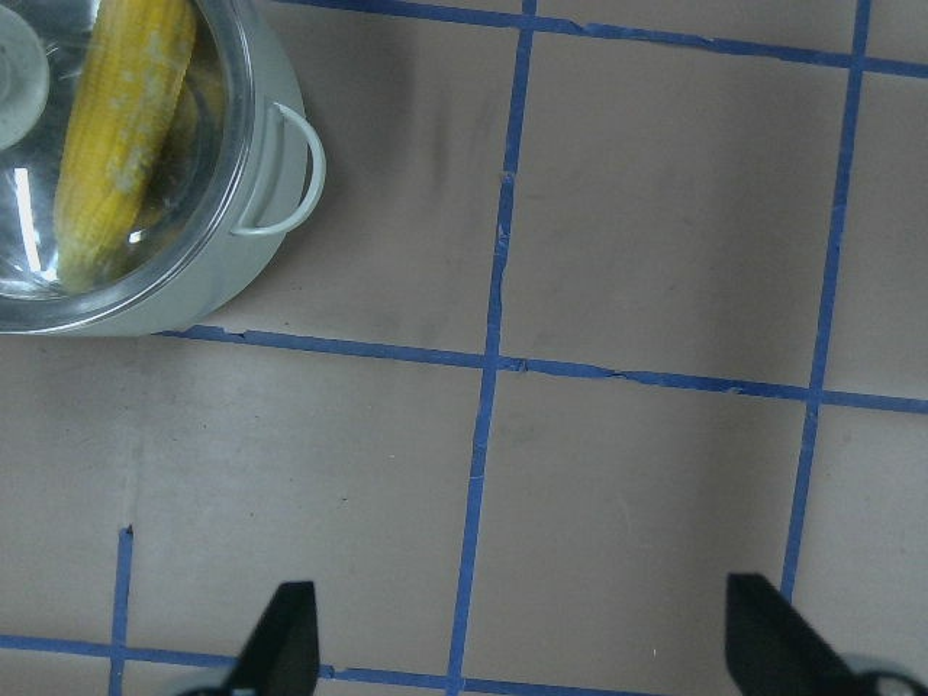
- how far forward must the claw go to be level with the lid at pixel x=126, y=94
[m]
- 0.23 m
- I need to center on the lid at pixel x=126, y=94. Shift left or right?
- left
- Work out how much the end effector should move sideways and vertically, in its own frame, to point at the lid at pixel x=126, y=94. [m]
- 0.20 m left, 0.18 m up
